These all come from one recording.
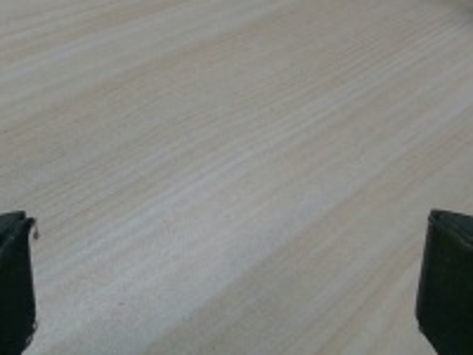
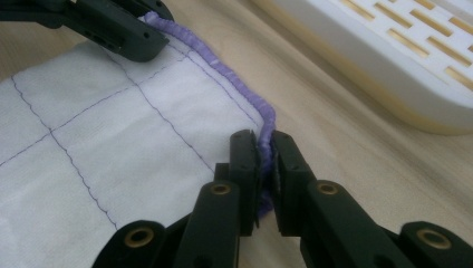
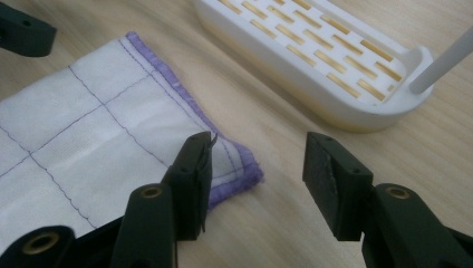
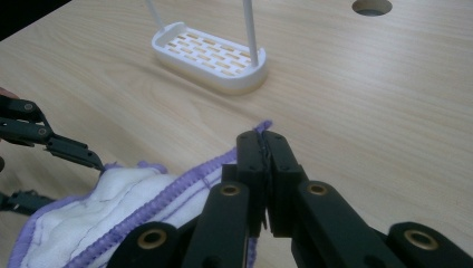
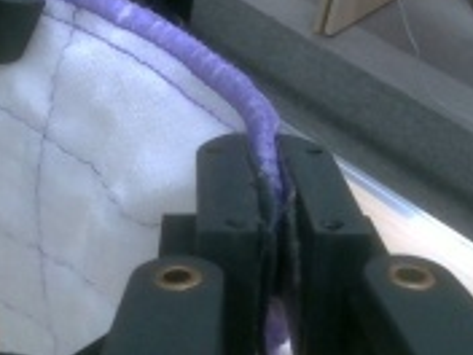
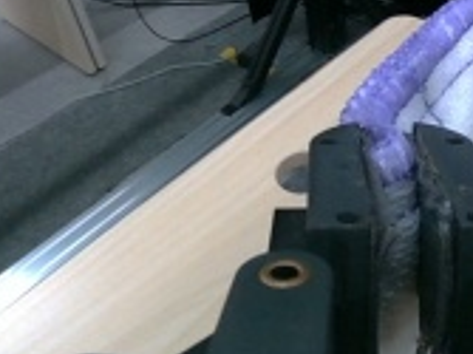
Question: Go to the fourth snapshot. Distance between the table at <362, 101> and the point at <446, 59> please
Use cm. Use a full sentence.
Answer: The real-world distance between the table at <362, 101> and the point at <446, 59> is approximately 11.0 cm.

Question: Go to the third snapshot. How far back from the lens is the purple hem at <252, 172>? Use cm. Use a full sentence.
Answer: The distance between the lens and the purple hem at <252, 172> is 11.8 cm.

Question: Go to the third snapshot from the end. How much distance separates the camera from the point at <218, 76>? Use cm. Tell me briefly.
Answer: The scene depth at the point at <218, 76> is 25.9 cm.

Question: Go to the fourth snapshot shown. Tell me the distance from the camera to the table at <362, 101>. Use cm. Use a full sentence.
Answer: The camera sees the table at <362, 101> at a depth of 24.1 cm.

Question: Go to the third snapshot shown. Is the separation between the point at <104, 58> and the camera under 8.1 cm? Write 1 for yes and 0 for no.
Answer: 0

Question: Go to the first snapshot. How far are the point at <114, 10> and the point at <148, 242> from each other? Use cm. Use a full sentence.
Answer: Taking depth into account, the point at <114, 10> and the point at <148, 242> are 10.0 cm apart.

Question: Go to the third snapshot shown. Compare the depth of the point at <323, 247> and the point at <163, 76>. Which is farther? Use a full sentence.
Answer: Of the point at <323, 247> and the point at <163, 76>, the one with the larger depth is the point at <163, 76>.

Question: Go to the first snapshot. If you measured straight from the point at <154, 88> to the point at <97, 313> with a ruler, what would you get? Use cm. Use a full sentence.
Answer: In the real scene, the point at <154, 88> and the point at <97, 313> are separated by 8.2 cm, point to point.

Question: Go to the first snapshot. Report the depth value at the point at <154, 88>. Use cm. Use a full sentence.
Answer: In camera coordinates, the point at <154, 88> has a depth of 17.5 cm.

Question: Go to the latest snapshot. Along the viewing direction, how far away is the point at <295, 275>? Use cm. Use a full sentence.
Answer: Seen from the camera, the point at <295, 275> lies at a depth of 6.8 cm.

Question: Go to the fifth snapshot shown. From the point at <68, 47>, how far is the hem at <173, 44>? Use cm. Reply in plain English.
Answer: Straight-line distance, the point at <68, 47> to the hem at <173, 44>: 3.1 cm.

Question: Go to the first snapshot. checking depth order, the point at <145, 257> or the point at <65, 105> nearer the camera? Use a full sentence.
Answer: Depth-wise, of the point at <145, 257> and the point at <65, 105>, the nearer is the point at <145, 257>.

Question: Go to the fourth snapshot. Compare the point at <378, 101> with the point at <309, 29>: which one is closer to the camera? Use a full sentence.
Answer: Of the point at <378, 101> and the point at <309, 29>, the shallower in depth is the point at <378, 101>.

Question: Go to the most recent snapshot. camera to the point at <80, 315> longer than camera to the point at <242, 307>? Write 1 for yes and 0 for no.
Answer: 1

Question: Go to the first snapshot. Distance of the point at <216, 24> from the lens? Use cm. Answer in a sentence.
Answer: The camera's distance to the point at <216, 24> comes out to 20.5 cm.

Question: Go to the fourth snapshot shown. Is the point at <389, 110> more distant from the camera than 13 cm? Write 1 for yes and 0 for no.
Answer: 1

